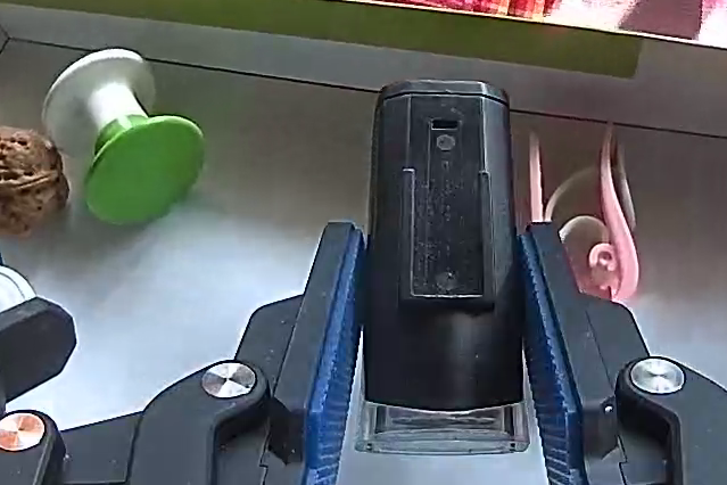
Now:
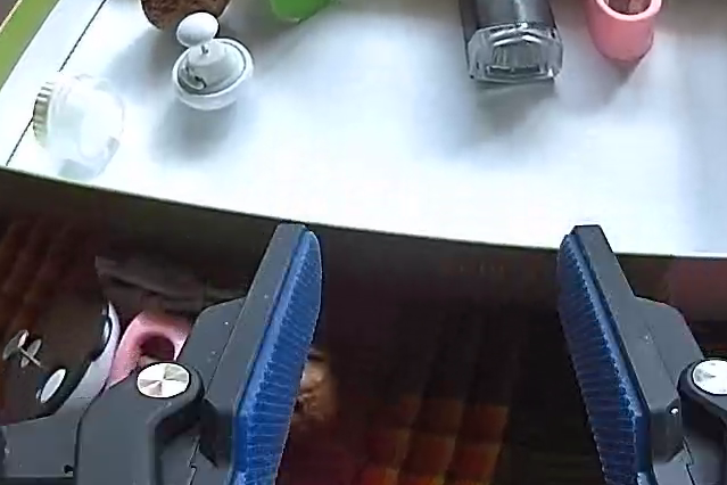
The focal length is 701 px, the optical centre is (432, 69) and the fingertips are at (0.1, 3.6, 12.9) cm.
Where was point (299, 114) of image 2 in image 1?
[112, 403]
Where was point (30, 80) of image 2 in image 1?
out of view
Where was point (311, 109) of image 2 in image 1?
[127, 397]
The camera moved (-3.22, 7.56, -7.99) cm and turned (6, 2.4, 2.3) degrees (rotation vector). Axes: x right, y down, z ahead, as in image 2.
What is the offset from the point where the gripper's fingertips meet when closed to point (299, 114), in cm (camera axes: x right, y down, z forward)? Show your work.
Same point in image 1: (112, 403)
Lens distortion: too large to triangulate
Estimated depth ~ 21.1 cm
Right of the camera = (x - centre x) * depth / focal length = (299 - 432) * 21.1 / 701 = -4.0 cm
Down from the camera = (y - centre y) * depth / focal length = (114 - 69) * 21.1 / 701 = 1.4 cm
Offset = (right, down, depth) - fingertips = (-4.0, 1.4, 21.1) - (0.1, 3.6, 12.9) = (-4.1, -2.2, 8.2) cm
Between the fingers? no
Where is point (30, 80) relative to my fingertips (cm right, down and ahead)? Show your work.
Same point in image 1: out of view, so can't triangulate
Estimated depth ~ 21.4 cm
Right of the camera ~ -13.9 cm
Down from the camera ~ 0.4 cm
Offset = (right, down, depth) - fingertips = (-13.9, 0.4, 21.4) - (0.1, 3.6, 12.9) = (-14.0, -3.2, 8.5) cm
Between the fingers? no
